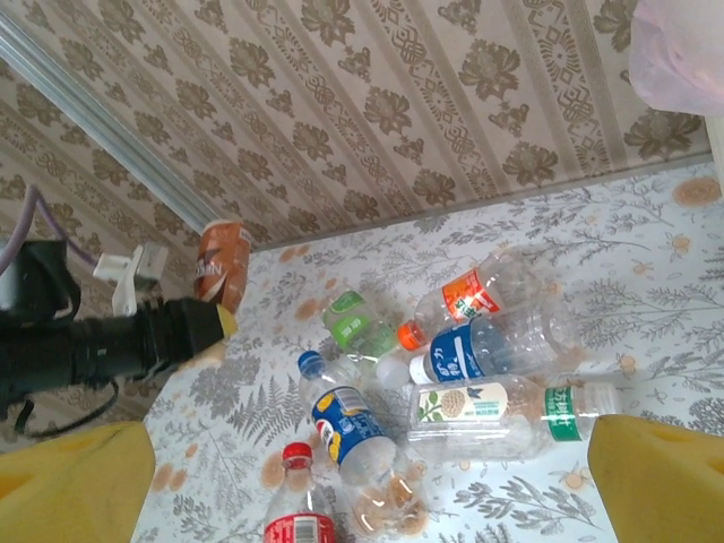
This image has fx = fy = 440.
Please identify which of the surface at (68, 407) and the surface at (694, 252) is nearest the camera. the surface at (694, 252)
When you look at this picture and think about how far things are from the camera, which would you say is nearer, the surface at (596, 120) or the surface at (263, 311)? the surface at (596, 120)
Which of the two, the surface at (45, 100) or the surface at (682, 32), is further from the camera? the surface at (45, 100)
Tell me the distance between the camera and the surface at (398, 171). 649 mm
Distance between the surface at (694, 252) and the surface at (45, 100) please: 926 mm
